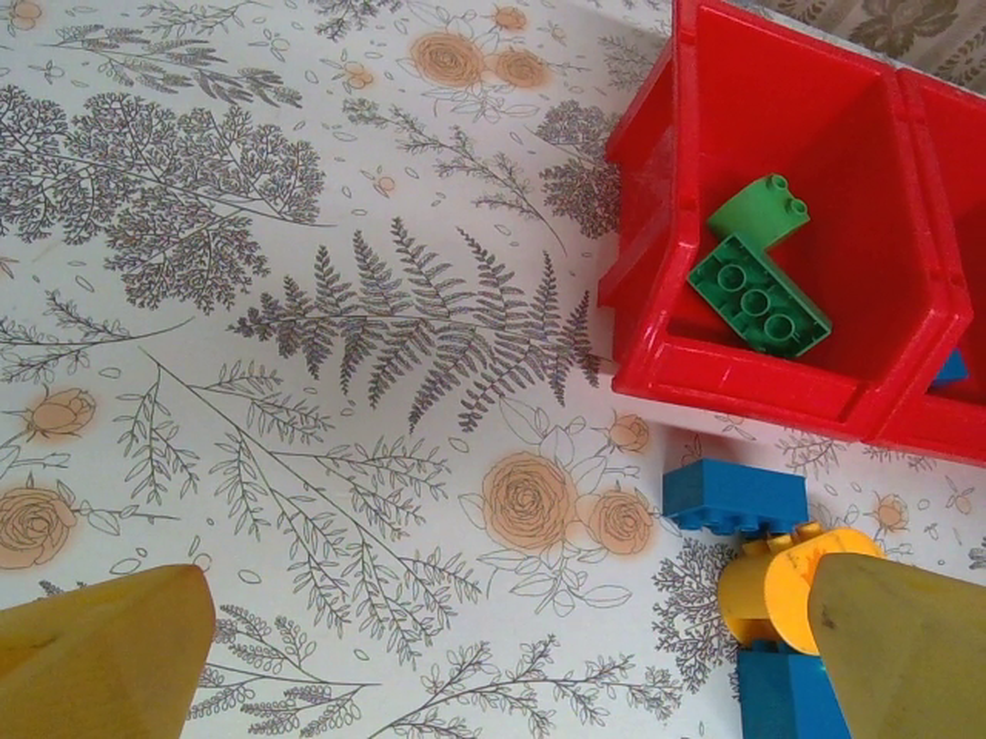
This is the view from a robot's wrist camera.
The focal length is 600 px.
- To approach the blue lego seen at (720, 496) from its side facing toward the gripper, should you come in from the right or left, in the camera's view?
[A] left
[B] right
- A
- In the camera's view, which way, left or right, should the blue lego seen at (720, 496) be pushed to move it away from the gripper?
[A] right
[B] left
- A
